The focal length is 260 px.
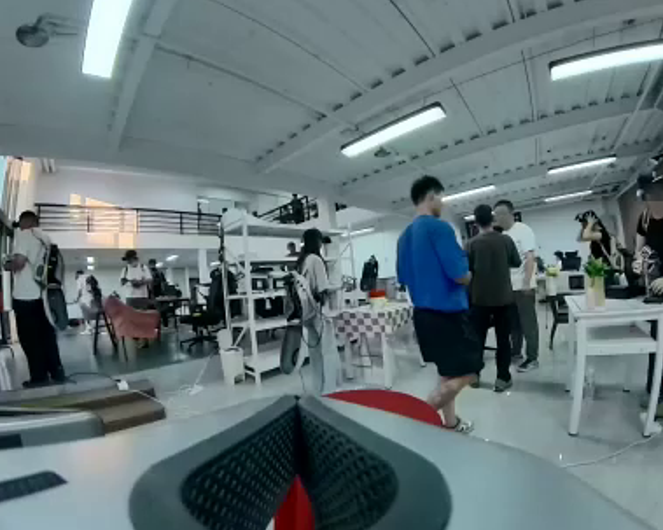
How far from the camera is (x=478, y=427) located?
5.043 feet

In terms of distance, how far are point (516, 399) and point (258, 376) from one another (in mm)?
2451

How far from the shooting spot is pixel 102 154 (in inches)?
81.90

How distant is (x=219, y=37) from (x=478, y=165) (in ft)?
14.433

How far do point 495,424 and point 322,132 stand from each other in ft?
10.019

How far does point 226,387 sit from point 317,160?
323.3 cm

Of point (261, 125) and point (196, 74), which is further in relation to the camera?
point (261, 125)

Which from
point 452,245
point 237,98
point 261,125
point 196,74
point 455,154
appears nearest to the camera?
point 452,245

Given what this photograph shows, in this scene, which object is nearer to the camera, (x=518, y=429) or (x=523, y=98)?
(x=518, y=429)

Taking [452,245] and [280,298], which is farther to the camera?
[280,298]

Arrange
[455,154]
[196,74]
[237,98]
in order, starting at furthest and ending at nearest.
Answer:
[455,154], [237,98], [196,74]

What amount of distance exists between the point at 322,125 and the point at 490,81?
5.864ft

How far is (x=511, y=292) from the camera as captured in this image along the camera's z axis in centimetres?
202.6

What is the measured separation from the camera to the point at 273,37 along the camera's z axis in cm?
156.0

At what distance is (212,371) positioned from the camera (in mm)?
2806

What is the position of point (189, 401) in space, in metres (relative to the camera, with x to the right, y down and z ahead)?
(-1.344, 1.310, 2.138)

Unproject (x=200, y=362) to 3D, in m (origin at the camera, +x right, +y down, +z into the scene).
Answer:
(-1.499, 1.127, 2.700)

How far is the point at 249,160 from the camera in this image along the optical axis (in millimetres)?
3438

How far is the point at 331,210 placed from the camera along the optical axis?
4.609 metres

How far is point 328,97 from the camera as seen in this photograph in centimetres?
236.0

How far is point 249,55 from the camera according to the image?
1682mm

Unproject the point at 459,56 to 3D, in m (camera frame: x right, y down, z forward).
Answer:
(1.045, -1.665, 1.732)

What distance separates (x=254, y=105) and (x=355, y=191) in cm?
290.0
